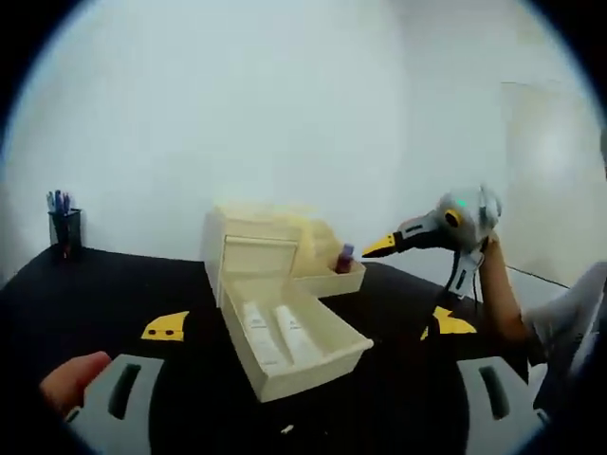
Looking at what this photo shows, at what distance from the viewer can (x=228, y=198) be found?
45.8 centimetres

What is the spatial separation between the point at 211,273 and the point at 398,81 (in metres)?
1.10

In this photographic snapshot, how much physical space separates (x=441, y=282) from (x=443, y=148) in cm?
54.7

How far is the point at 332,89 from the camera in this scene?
54.2 cm

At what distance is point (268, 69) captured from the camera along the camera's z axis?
416 millimetres

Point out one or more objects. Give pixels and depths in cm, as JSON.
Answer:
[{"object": "cream cabinet", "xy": [261, 248], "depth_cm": 30.6}]

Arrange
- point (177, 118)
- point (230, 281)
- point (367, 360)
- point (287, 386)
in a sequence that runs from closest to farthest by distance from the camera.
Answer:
point (287, 386) < point (367, 360) < point (230, 281) < point (177, 118)

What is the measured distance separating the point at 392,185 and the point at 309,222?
0.52 meters

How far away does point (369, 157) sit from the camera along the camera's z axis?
0.70 meters

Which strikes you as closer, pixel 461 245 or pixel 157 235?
pixel 461 245

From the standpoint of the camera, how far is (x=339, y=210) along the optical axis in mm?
675

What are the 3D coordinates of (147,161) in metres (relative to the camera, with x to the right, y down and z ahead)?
(-0.354, -0.146, 0.322)

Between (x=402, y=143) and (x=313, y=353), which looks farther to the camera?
(x=402, y=143)

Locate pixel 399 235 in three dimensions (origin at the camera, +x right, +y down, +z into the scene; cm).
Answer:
(13.6, 1.2, 27.3)

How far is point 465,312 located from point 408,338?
0.29 meters

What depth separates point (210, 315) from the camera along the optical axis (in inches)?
10.11

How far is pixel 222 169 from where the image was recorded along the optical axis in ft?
1.42

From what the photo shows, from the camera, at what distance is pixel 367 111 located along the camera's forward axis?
0.65 meters
